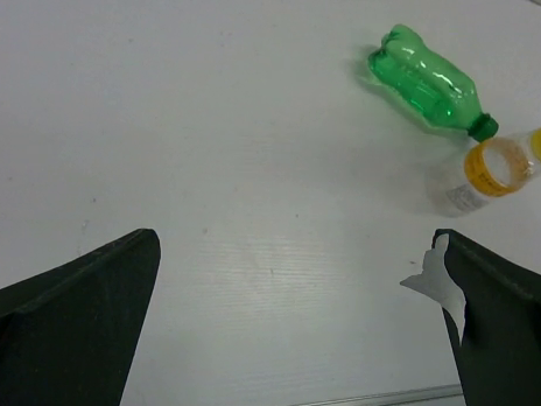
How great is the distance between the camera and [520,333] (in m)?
0.08

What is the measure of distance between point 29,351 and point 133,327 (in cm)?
4.7

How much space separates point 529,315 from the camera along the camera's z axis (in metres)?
0.08

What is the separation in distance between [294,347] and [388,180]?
0.19m

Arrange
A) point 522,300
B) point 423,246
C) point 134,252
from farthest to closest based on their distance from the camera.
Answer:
1. point 423,246
2. point 134,252
3. point 522,300

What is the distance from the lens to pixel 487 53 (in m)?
0.54

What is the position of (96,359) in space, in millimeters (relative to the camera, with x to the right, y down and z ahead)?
(-42, 38, 114)

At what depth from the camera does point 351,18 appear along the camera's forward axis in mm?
492

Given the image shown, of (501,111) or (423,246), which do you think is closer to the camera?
(423,246)

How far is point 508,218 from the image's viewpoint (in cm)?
48.3

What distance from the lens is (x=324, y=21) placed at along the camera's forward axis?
48.0 centimetres

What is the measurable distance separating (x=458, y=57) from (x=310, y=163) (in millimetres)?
249

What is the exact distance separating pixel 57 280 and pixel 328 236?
1.086 ft

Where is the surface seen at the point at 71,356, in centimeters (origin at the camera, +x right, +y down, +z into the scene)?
(-4.3, 3.3, 10.4)

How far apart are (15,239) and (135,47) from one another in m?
0.19

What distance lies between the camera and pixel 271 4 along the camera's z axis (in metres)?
0.47

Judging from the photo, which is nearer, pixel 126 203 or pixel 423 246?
pixel 126 203

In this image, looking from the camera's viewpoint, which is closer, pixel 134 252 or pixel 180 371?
pixel 134 252

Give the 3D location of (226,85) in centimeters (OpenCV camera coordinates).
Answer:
(-4.0, -11.0, 42.9)

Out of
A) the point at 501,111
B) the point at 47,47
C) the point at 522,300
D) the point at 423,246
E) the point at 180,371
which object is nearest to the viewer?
the point at 522,300

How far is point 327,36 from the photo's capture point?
0.48 m

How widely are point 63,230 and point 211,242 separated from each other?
113 millimetres

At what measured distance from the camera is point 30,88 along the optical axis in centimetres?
38.0
